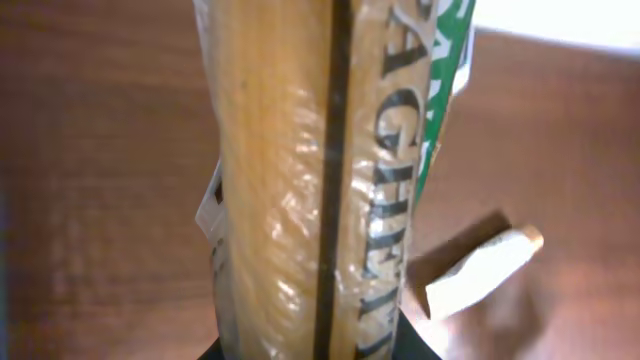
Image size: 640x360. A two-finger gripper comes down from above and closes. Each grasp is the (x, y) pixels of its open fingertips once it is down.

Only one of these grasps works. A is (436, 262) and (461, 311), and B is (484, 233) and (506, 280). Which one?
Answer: B

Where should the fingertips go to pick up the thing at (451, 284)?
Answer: [[476, 237], [499, 287]]

